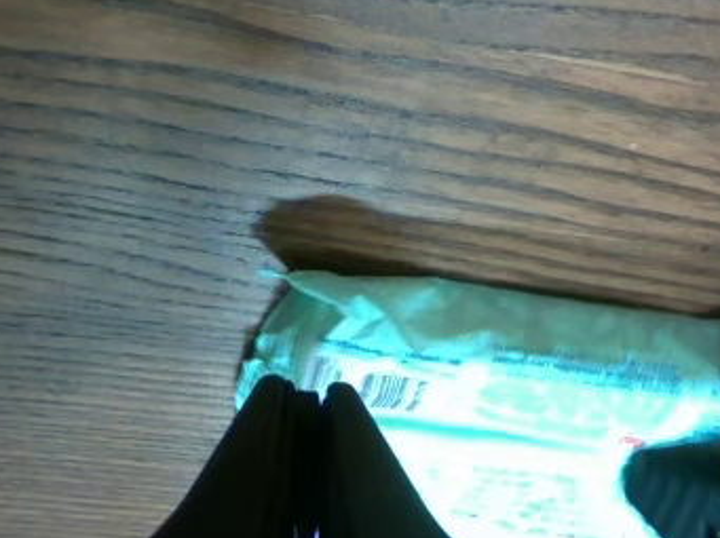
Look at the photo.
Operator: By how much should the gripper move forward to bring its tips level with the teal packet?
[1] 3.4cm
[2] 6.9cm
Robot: [1] 3.4cm
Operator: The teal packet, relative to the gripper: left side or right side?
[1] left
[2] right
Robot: [2] right
